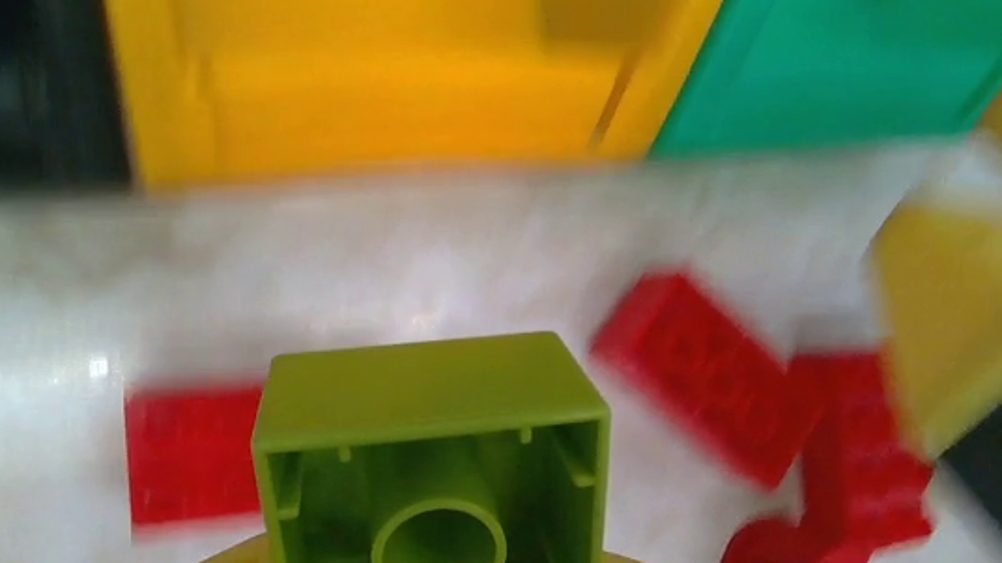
Which side of the image centre has room free of the orange-yellow bin at (320, 15), right or left?

Right.

To increase the gap between the red lego at (668, 337) and the lime green brick at (432, 474) by moving only the red lego at (668, 337), do I sweep it right or left in the image?

Right.

Is it false that the lime green brick at (432, 474) is closer to the camera than the red lego at (668, 337)?

No.

To separate the red lego at (668, 337) from the lime green brick at (432, 474) by inserting the gripper between them, on which side of the lime green brick at (432, 474) does it enter in the image, left or right?

Right.

With image rows numbered from the top starting at zero, is the row number of the red lego at (668, 337) larger than that of the lime green brick at (432, 474)?

No.

